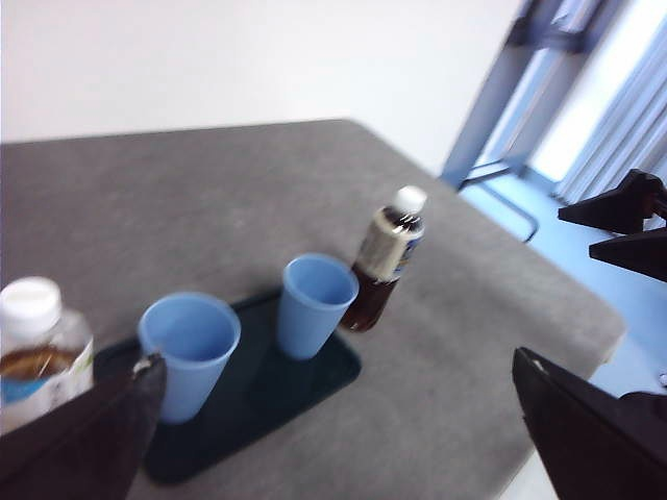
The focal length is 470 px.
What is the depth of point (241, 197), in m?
0.794
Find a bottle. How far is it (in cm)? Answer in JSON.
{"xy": [394, 233], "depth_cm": 54.7}
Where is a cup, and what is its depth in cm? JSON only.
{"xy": [191, 327], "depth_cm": 45.9}
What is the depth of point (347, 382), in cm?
57.0
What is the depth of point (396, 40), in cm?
118.5
